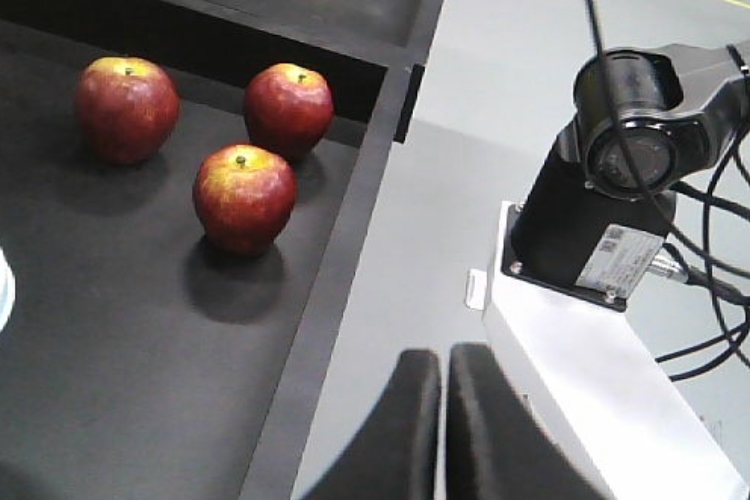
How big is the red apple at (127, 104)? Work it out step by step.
Physical size ≈ 8.4 cm
Edge pixels: (127, 58), (127, 163)
Size in pixels = 163 − 58 = 105 px
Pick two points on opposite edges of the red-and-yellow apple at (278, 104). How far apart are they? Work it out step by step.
Physical size ≈ 7.5 cm
Edge pixels: (247, 89), (327, 129)
Size in pixels = √((327 − 247)² + (129 − 89)²) = 89 px
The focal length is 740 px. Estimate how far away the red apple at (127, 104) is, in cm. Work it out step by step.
Distance = focal length × physical size ÷ size in pixels = 740 × 8.4 ÷ 105 = 59.2 cm
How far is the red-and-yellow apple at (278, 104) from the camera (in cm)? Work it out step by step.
Distance = focal length × physical size ÷ size in pixels = 740 × 7.5 ÷ 89 = 62.4 cm
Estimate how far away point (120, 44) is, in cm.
73.7
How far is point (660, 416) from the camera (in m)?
0.447
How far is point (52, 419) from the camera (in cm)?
43.8
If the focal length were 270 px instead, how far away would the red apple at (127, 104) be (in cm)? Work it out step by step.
Distance = focal length × physical size ÷ size in pixels = 270 × 8.4 ÷ 105 = 21.6 cm
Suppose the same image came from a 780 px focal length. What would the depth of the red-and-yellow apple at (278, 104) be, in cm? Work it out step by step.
Distance = focal length × physical size ÷ size in pixels = 780 × 7.5 ÷ 89 = 65.7 cm
